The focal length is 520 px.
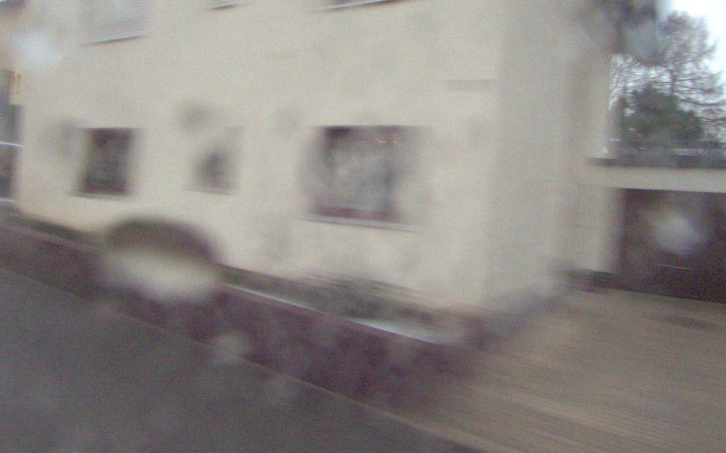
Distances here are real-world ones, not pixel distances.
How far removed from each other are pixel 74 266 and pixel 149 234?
1.16 metres

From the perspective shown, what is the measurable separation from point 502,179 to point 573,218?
5.99 meters

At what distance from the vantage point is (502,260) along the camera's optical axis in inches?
210

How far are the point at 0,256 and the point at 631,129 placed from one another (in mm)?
43531

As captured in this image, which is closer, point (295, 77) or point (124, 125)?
point (295, 77)

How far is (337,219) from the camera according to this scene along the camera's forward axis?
6.40 metres

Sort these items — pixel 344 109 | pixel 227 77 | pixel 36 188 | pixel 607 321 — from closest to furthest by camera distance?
pixel 344 109
pixel 227 77
pixel 607 321
pixel 36 188

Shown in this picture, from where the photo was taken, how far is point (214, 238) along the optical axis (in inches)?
288

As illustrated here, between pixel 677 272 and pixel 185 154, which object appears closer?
pixel 185 154

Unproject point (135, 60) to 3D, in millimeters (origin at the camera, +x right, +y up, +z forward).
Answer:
(-3624, 2553, 8238)

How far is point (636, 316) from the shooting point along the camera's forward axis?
8.46 metres

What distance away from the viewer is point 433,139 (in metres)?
5.71

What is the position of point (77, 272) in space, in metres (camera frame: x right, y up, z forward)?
(-3.25, -0.50, 5.94)

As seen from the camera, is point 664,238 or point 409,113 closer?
point 409,113

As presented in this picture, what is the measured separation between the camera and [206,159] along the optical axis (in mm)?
7613

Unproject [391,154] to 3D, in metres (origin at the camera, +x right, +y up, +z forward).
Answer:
(0.34, 0.85, 6.36)

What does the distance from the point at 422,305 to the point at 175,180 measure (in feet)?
13.9

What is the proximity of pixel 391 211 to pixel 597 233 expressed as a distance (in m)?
7.50

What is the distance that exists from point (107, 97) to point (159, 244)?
2749 millimetres

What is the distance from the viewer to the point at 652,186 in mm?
11258

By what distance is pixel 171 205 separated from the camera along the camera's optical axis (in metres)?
7.74

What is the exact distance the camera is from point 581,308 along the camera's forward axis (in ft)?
29.0

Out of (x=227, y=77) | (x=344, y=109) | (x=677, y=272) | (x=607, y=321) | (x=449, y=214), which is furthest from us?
(x=677, y=272)
